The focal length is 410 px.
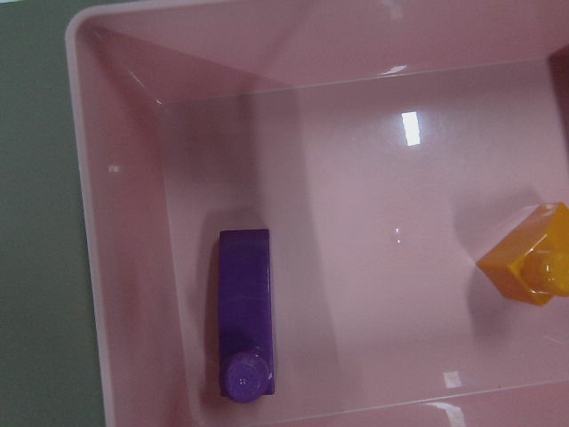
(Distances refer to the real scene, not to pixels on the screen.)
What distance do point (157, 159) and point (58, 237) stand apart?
86 millimetres

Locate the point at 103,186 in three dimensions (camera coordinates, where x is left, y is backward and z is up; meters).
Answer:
(0.084, -0.192, 0.014)

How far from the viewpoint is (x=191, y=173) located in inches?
11.08

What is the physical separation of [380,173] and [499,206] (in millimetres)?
84

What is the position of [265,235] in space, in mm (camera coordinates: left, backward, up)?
(12, -255, -12)

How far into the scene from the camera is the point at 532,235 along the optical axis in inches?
10.19

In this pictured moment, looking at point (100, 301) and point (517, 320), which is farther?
point (517, 320)

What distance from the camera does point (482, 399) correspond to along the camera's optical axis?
0.273 m

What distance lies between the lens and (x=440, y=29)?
23.6cm

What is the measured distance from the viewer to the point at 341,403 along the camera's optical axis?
273 millimetres

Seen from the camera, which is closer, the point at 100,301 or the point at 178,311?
the point at 100,301

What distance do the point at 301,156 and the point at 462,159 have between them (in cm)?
11.1

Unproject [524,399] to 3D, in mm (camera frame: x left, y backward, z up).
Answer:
(-156, -267, -119)

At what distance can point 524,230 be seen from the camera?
0.270m

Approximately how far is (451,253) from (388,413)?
11.3 centimetres

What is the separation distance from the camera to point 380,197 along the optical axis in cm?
28.2

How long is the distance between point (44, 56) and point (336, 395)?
0.306 m

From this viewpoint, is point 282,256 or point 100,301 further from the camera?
point 282,256

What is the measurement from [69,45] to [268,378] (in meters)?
0.191

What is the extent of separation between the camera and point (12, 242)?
0.280 metres

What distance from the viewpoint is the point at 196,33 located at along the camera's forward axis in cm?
20.8
